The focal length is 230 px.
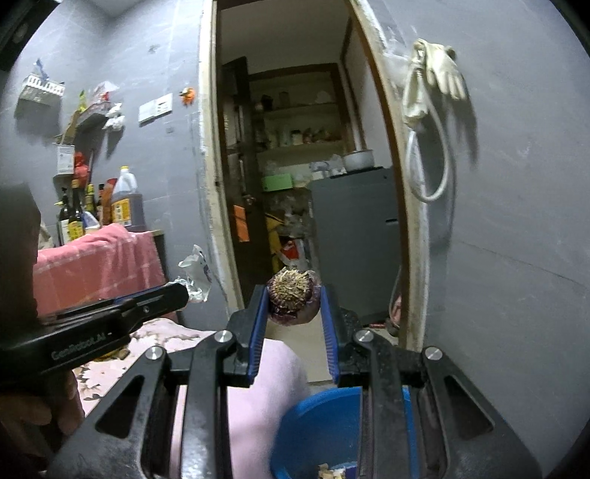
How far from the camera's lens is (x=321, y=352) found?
108.9 centimetres

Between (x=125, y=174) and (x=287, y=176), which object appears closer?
(x=125, y=174)

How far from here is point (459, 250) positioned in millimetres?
651

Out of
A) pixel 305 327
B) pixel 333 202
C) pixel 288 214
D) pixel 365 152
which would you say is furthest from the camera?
pixel 288 214

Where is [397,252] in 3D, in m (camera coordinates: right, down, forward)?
(0.543, 0.072, 1.132)

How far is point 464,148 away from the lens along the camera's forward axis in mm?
527

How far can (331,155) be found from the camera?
1993mm

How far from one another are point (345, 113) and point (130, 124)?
1.708 meters

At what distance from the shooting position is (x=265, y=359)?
35.4 cm

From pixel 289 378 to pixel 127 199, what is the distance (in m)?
0.707

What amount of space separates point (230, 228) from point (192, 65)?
2.326 ft

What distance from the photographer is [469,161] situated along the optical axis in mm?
518

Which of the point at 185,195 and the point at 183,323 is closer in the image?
the point at 185,195

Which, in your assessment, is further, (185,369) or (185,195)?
(185,195)

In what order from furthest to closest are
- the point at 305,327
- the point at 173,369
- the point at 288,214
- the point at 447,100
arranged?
the point at 288,214 > the point at 305,327 > the point at 447,100 > the point at 173,369

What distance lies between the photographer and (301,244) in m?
1.741

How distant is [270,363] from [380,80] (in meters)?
1.004

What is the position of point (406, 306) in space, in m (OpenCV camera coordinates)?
(0.471, 0.283, 0.868)

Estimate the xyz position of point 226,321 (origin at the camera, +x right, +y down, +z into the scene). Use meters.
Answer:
(-0.264, 0.319, 0.825)

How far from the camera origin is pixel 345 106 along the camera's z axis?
1778 mm

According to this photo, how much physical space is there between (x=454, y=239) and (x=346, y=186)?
58.0 cm

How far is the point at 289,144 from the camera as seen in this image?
1.947 metres

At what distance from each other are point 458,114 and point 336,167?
1.536 meters
